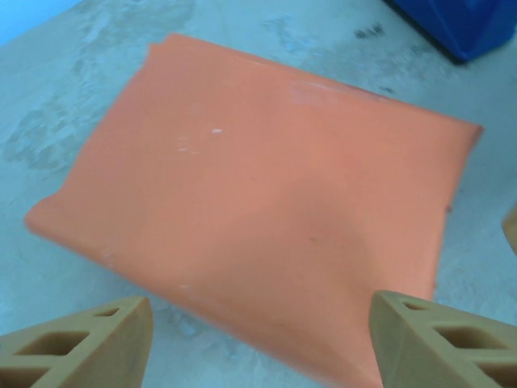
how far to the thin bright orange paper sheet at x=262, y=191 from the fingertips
approx. 0.078 meters
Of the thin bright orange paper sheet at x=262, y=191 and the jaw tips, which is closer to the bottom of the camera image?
the jaw tips
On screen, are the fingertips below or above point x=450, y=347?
above
